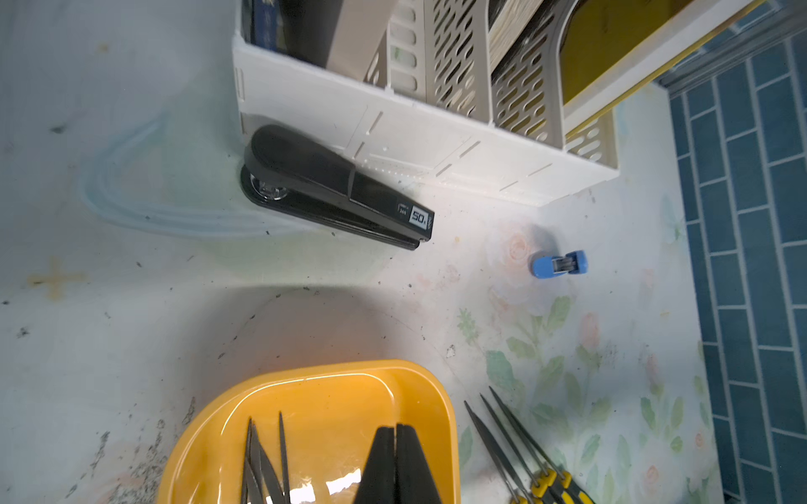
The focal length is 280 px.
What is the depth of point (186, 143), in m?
0.201
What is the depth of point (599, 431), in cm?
36.3
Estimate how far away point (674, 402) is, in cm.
45.1
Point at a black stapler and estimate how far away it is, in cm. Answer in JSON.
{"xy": [301, 181], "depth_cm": 17.7}
